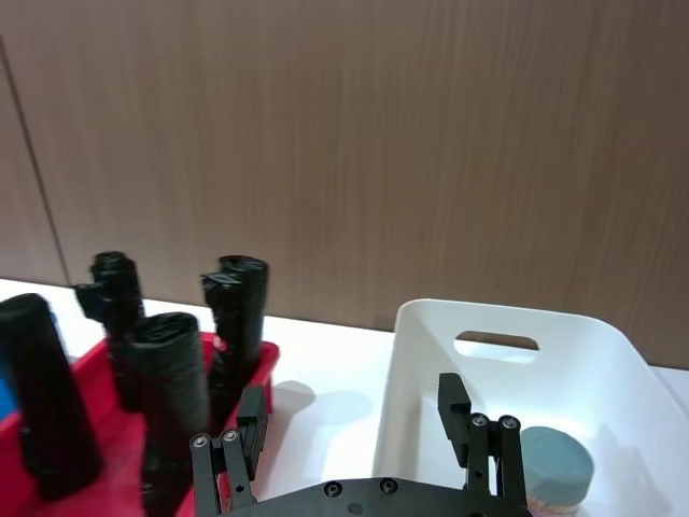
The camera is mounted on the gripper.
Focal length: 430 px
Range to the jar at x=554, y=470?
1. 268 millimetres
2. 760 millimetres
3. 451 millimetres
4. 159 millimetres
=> 1. 268 millimetres
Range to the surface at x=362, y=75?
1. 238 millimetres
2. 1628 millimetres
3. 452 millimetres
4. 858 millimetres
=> 3. 452 millimetres
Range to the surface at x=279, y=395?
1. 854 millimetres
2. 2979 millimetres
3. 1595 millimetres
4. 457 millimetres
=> 4. 457 millimetres
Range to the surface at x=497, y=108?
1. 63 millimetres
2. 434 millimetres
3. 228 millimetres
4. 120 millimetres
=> 2. 434 millimetres
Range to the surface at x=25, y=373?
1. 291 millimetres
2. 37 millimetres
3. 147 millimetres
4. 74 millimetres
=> 1. 291 millimetres
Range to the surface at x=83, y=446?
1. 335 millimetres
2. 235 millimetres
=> 1. 335 millimetres
